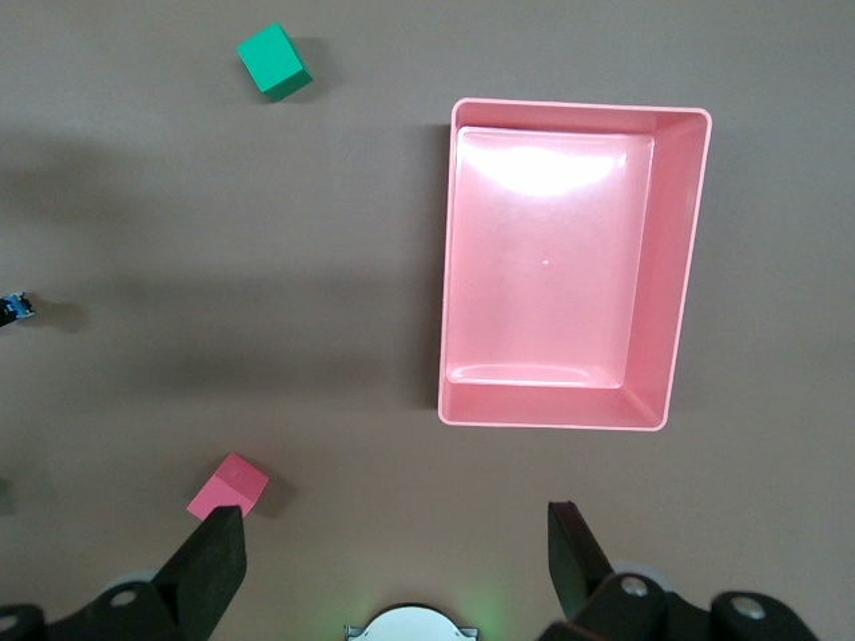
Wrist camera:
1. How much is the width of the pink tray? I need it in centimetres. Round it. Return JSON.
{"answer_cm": 25}
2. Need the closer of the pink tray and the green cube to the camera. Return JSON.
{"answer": "green cube"}
